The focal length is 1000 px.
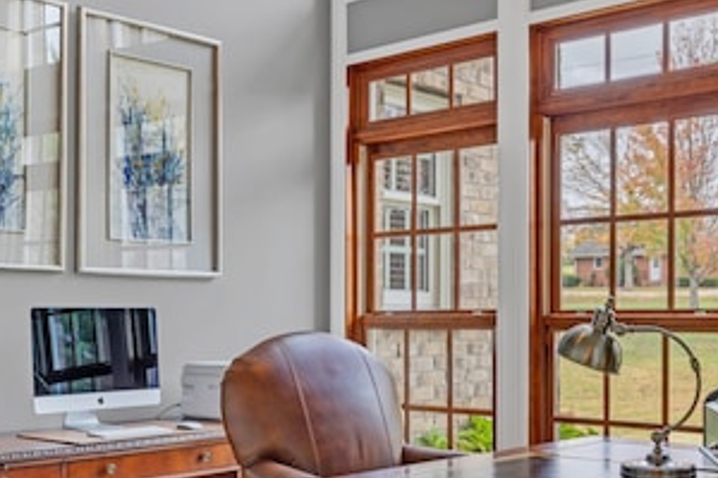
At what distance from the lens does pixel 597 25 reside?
14.7 ft

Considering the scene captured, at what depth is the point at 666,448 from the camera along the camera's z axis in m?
2.89

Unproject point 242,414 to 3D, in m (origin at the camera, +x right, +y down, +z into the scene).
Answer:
(-0.34, 0.53, 3.04)

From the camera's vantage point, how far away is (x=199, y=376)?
4.41 meters

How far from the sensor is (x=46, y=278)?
4.31 meters

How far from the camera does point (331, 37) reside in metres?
5.54

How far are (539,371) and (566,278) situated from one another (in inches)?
17.6

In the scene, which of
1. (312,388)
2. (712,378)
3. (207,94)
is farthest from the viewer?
(207,94)

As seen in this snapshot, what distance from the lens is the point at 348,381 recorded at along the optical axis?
332 centimetres

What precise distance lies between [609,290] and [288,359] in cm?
181

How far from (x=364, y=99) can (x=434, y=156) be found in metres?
0.57

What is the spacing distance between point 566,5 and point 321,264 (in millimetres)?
1869

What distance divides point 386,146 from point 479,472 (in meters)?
2.95

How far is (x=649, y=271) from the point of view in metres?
4.26

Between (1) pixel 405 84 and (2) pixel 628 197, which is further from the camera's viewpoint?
(1) pixel 405 84

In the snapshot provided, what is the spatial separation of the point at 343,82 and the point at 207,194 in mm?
1047

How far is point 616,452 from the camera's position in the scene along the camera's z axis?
118 inches

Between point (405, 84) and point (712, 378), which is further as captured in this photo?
point (405, 84)

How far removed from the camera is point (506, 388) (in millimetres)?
4604

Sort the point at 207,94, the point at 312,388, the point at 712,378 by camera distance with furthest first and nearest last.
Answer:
the point at 207,94
the point at 712,378
the point at 312,388

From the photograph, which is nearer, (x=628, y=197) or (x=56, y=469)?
(x=56, y=469)

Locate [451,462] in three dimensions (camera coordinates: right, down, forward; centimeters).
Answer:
(27, 65, 285)

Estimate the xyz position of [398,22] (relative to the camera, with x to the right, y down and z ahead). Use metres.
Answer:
(0.21, -1.10, 5.25)
